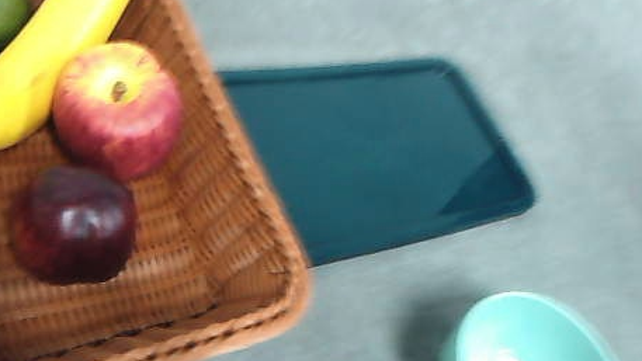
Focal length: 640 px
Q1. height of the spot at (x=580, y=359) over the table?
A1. It's 4.1 cm up.

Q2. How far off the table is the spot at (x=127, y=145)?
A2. It's 6.4 cm up.

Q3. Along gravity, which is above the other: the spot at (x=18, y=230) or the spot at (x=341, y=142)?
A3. The spot at (x=18, y=230) is higher.

